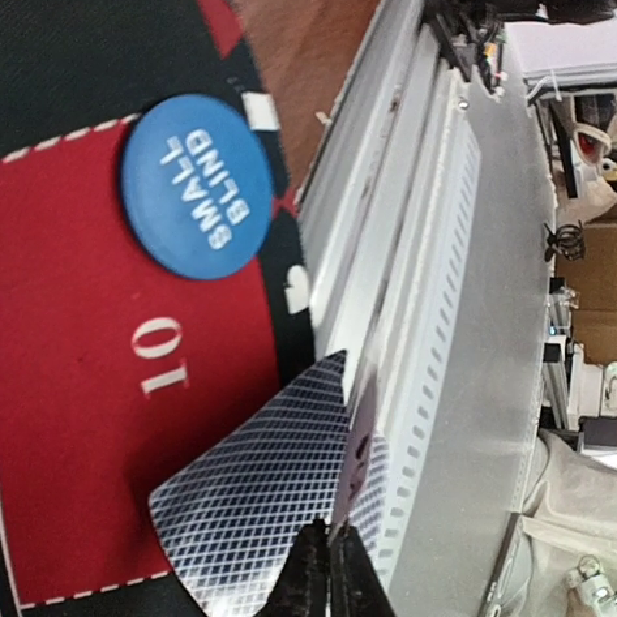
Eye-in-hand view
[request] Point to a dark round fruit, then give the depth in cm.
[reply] not in this picture
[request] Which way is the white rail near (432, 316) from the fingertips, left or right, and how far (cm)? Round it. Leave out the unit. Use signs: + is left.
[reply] -5
